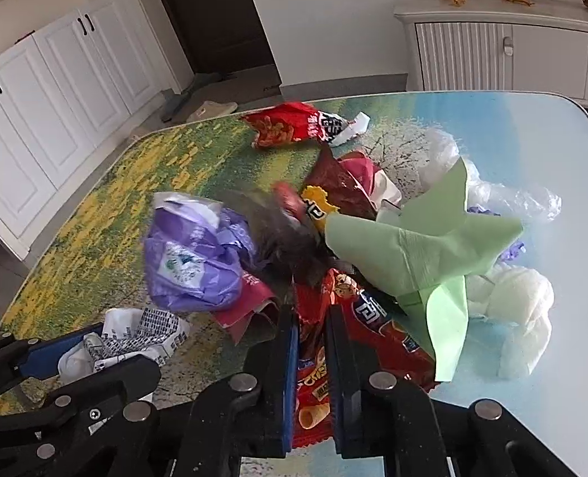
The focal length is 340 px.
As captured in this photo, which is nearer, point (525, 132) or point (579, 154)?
point (579, 154)

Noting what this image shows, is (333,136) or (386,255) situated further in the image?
(333,136)

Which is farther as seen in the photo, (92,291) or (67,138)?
(67,138)

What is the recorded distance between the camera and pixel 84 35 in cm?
149.5

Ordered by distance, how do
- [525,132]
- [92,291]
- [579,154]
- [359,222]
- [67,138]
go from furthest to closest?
1. [67,138]
2. [92,291]
3. [525,132]
4. [579,154]
5. [359,222]

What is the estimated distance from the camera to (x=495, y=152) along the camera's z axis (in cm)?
22.4

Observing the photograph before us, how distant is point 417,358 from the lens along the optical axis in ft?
0.41

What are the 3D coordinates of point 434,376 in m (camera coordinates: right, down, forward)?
(0.057, 0.057, 0.125)

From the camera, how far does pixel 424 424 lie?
0.205 feet

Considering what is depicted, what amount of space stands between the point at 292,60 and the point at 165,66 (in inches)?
46.39

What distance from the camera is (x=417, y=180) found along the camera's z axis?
230mm

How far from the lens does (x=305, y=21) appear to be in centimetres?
117.6

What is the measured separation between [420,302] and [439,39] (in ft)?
3.22

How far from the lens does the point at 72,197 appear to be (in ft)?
5.40

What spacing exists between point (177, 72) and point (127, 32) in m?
0.48

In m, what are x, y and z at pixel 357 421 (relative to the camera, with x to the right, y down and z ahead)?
(0.014, 0.043, 0.071)

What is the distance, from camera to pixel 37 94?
1316mm

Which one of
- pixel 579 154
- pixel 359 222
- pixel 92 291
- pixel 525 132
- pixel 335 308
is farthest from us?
pixel 92 291

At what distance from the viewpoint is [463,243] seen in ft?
0.36

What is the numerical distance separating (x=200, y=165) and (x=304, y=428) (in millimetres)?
284

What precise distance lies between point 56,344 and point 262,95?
1.72m

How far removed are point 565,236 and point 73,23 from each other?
2.29 m

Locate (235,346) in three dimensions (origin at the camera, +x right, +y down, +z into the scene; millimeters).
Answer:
(-33, 61, 186)
